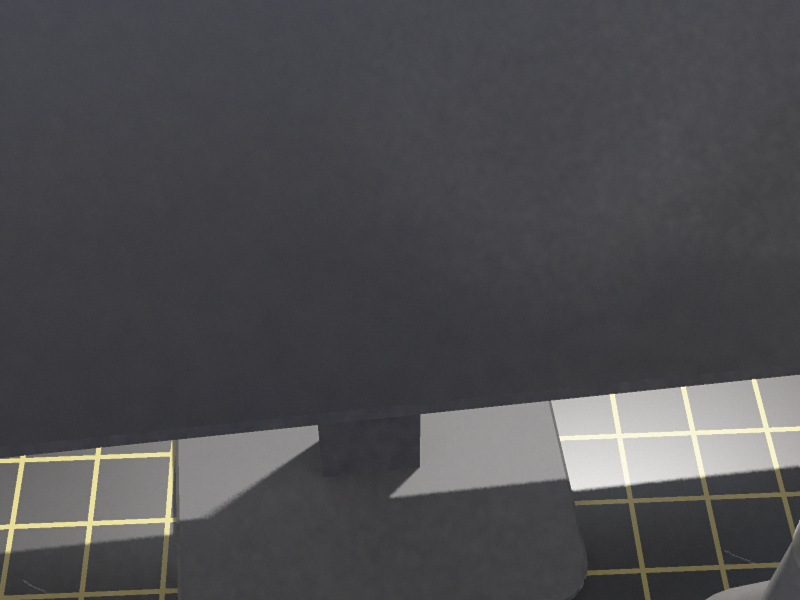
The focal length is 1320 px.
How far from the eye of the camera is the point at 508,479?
742 millimetres

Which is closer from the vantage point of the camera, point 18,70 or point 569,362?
point 18,70

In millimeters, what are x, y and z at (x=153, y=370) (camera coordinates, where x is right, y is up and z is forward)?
(-118, -34, 630)

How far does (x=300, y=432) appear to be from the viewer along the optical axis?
762mm

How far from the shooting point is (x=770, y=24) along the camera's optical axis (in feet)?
1.663

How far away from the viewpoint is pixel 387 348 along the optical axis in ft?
2.097

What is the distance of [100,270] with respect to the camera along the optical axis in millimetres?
571

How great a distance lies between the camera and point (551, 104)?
20.71 inches

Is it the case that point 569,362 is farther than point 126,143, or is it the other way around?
point 569,362

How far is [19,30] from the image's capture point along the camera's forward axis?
1.532 ft

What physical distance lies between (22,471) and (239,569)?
148 millimetres

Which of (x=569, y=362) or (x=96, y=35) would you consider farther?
(x=569, y=362)

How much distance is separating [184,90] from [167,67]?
0.013 meters

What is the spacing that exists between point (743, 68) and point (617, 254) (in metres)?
0.114

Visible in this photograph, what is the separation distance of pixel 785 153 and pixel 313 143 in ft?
0.665

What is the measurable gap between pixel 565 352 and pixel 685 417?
0.153 meters

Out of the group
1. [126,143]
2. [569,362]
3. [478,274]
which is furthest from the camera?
[569,362]

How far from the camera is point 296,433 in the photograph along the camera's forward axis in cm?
76.2

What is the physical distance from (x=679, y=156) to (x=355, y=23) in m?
0.159

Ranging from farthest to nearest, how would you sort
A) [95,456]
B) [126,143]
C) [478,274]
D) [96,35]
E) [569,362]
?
[95,456]
[569,362]
[478,274]
[126,143]
[96,35]

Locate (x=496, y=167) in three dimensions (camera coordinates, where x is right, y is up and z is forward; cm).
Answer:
(4.0, 5.5, 55.0)

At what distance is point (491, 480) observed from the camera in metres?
0.741

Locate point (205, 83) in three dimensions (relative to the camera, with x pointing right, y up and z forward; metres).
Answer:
(-0.073, 0.081, 0.496)
